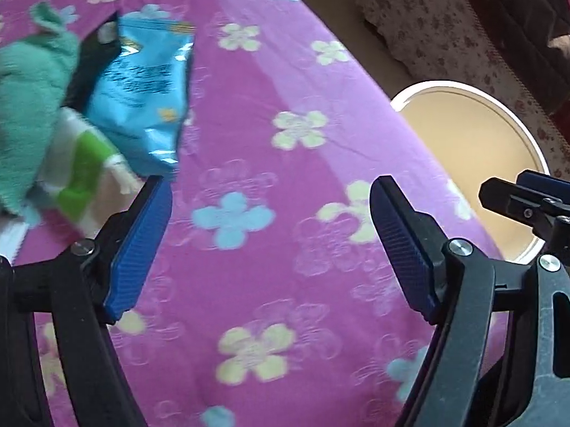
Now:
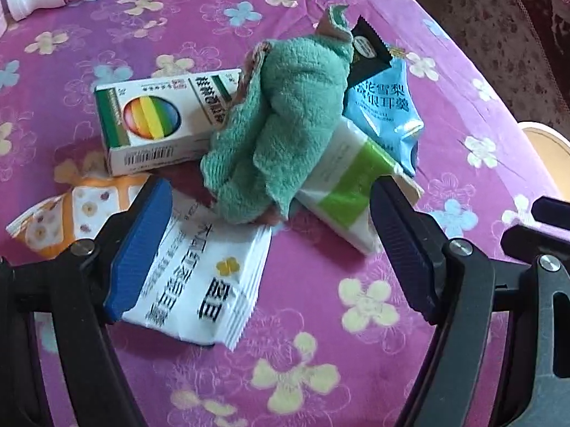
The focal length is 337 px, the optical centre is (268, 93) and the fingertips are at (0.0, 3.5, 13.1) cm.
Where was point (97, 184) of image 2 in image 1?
out of view
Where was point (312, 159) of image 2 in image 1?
[22, 155]
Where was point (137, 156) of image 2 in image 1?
out of view
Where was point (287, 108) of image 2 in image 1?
out of view
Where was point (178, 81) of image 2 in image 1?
out of view
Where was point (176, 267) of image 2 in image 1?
out of view
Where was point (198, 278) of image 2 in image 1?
out of view
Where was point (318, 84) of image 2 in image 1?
[14, 84]
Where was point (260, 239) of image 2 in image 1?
[9, 231]
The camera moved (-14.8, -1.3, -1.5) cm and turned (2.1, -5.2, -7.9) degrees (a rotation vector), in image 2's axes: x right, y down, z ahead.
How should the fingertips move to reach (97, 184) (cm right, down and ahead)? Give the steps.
Match in image 1: out of view, so can't triangulate
Depth ≈ 16.7 cm
Right of the camera ≈ -9.6 cm
Down from the camera ≈ 5.1 cm
Offset = (right, down, depth) - fingertips = (-9.6, 5.1, 16.7) - (0.0, 3.5, 13.1) = (-9.6, 1.6, 3.6) cm
Between the fingers? no
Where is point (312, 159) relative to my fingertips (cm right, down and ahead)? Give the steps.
Match in image 1: (22, 155)
Lens distortion: too large to triangulate
Depth ≈ 16.9 cm
Right of the camera = (x - centre x) * depth / focal length = (312 - 268) * 16.9 / 337 = 2.2 cm
Down from the camera = (y - centre y) * depth / focal length = (159 - 93) * 16.9 / 337 = 3.3 cm
Offset = (right, down, depth) - fingertips = (2.2, 3.3, 16.9) - (0.0, 3.5, 13.1) = (2.2, -0.2, 3.8) cm
Between the fingers? no
